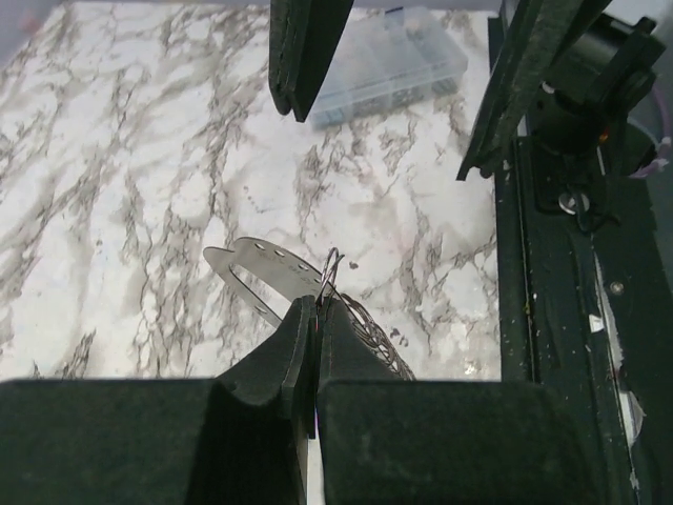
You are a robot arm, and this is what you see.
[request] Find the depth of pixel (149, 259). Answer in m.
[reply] 0.427 meters
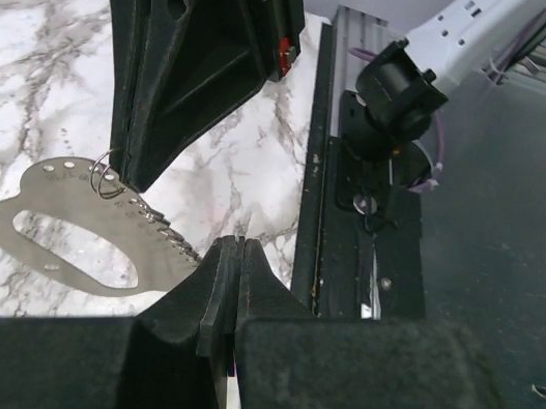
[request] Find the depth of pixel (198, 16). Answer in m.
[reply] 0.157 meters
